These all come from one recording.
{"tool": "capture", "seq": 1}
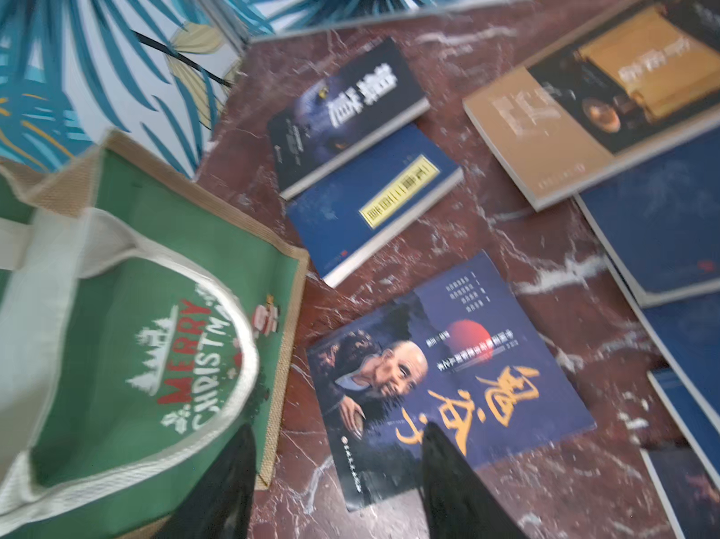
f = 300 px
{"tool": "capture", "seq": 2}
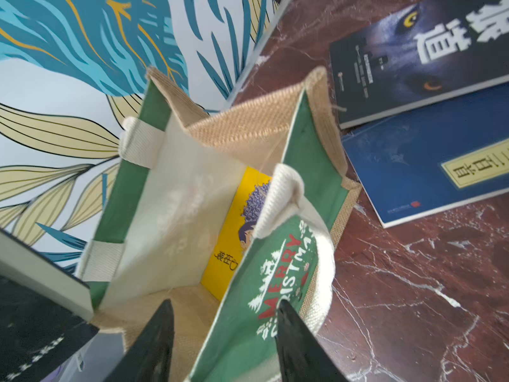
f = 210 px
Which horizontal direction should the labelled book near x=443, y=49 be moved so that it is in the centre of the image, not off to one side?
left
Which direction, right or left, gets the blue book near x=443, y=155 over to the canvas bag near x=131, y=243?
left
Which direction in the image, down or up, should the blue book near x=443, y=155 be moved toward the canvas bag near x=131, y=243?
down
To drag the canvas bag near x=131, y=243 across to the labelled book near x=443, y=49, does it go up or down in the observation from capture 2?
up
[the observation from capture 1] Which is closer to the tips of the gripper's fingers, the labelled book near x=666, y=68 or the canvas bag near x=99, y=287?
canvas bag
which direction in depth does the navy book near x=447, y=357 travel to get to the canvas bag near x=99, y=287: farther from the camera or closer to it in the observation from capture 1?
closer
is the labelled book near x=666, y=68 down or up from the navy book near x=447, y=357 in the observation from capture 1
up
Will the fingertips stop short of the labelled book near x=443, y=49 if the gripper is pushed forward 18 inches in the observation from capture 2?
no
